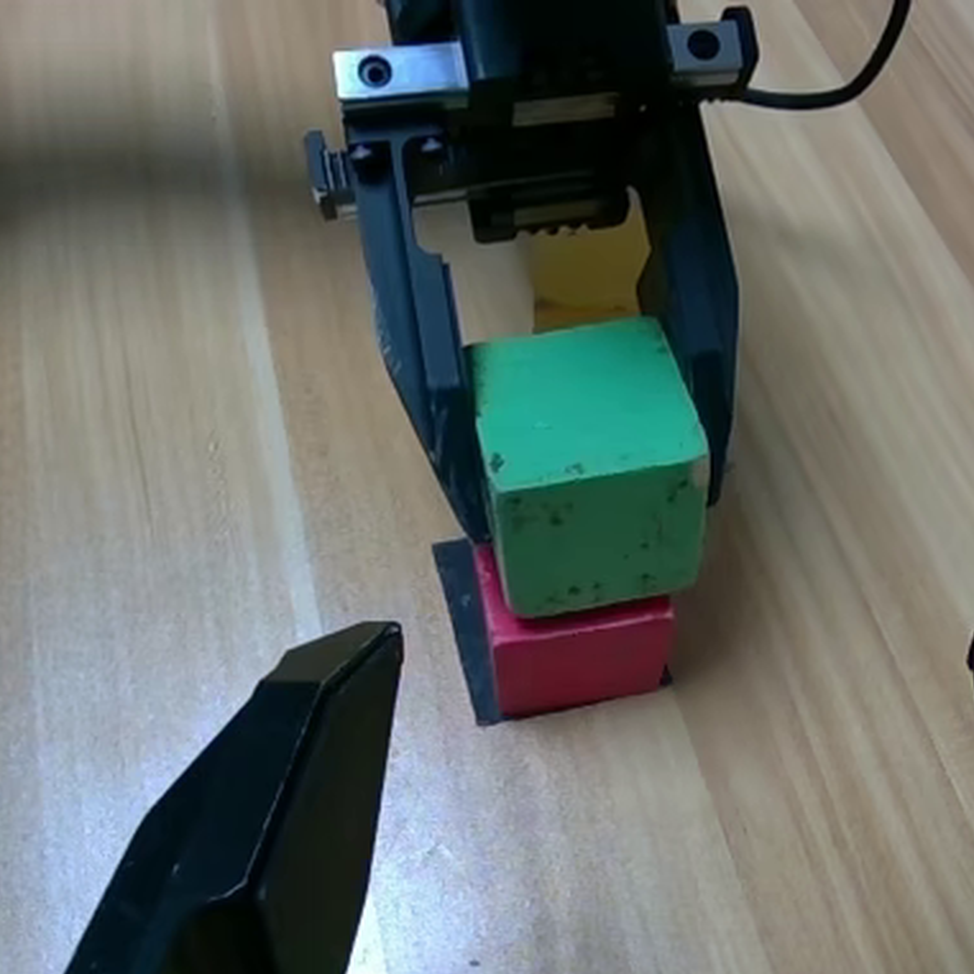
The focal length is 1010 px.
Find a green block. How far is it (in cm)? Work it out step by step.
Location: (591, 433)
Opposite edges: (572, 330), (618, 602)
Apparent span = sqrt((618 - 572)^2 + (602 - 330)^2) = 276 px
Actual span: about 5.7 cm
Distance = focal length * actual span / apparent span = 1010 * 5.7 / 276 = 20.9 cm
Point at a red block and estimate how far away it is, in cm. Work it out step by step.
Location: (596, 653)
Opposite edges: (489, 633), (671, 605)
Apparent span = sqrt((671 - 489)^2 + (633 - 605)^2) = 184 px
Actual span: about 3.9 cm
Distance = focal length * actual span / apparent span = 1010 * 3.9 / 184 = 21.4 cm
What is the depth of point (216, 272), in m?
0.30
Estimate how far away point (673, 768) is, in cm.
23.5
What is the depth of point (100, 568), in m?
0.25
